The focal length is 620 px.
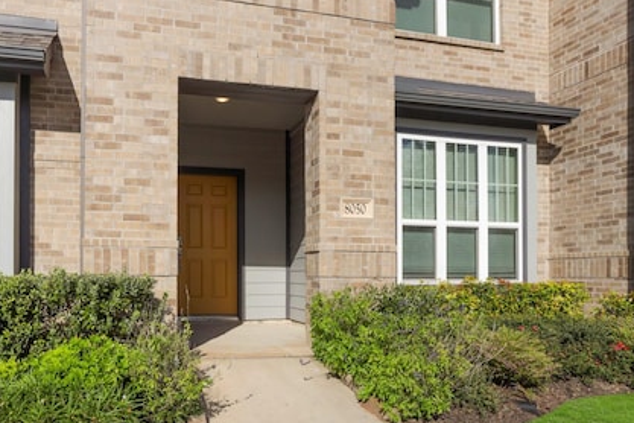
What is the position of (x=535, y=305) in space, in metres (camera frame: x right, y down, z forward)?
(3.04, 1.30, 8.94)

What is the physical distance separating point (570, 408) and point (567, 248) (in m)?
4.62

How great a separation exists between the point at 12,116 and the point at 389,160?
173 inches

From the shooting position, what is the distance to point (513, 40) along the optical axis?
1034 centimetres

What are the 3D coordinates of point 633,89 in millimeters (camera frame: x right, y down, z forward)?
(4460, -1737, 9216)

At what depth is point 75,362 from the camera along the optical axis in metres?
4.76

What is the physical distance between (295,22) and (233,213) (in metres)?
3.41

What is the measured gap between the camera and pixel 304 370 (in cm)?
639

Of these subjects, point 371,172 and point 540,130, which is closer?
point 371,172

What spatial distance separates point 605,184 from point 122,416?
25.6 ft

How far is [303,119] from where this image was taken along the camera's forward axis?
28.5 feet

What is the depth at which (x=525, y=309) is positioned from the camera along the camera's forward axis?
29.0ft

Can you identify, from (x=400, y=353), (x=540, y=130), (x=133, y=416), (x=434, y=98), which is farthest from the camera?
(x=540, y=130)

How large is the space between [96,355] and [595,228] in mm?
7562

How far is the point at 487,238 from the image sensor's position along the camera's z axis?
9.46 meters

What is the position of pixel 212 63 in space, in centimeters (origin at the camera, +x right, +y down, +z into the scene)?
(-121, -171, 703)

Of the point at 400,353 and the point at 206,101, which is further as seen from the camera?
the point at 206,101

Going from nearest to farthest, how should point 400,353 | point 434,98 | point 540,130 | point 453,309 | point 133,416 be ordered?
point 133,416 → point 400,353 → point 453,309 → point 434,98 → point 540,130

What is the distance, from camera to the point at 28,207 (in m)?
6.57

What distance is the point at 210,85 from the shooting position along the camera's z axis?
283 inches

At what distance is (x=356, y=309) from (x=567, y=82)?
6196 mm

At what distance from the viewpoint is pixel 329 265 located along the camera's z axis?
24.1 feet

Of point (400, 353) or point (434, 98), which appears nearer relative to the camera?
point (400, 353)
